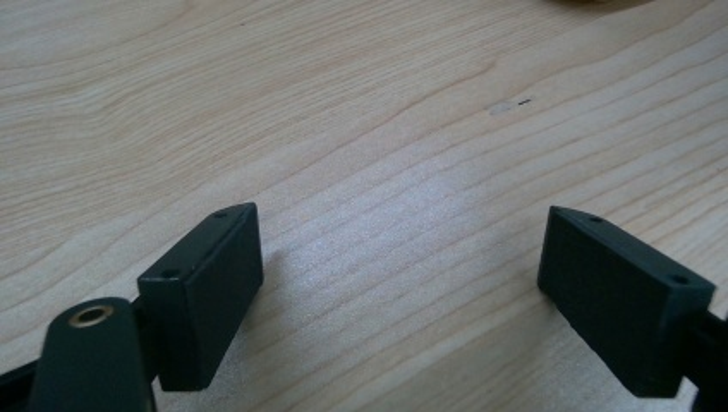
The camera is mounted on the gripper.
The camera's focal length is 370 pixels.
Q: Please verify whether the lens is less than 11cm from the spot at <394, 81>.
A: no
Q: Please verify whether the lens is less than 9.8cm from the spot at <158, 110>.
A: no
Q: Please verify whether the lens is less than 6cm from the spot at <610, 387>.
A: no
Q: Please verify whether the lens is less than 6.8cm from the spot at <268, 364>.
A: no
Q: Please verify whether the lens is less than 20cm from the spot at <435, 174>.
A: yes
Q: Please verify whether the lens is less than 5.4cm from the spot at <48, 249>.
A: no
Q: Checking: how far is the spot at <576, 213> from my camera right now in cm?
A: 8.1
